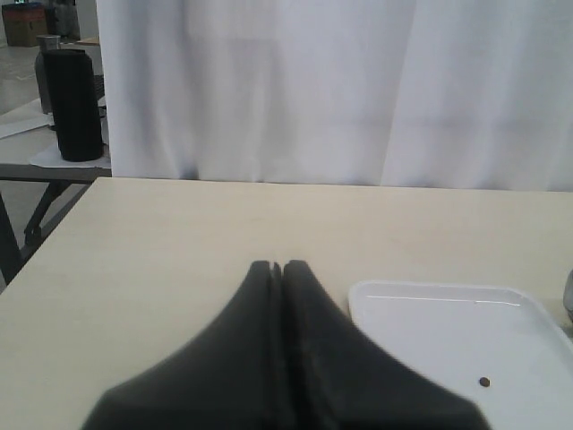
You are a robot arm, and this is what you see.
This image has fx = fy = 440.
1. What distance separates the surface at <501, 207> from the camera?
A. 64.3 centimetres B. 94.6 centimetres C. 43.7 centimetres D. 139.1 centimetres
A
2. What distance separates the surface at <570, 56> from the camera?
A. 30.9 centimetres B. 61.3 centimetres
B
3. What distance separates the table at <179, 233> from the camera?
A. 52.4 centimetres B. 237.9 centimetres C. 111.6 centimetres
A
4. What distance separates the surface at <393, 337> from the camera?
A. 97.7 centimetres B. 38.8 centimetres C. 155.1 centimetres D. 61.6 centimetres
B
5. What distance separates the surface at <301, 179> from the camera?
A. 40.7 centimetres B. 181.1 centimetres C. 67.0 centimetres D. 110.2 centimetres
C
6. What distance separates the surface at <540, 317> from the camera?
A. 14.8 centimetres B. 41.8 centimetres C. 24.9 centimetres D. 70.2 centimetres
B
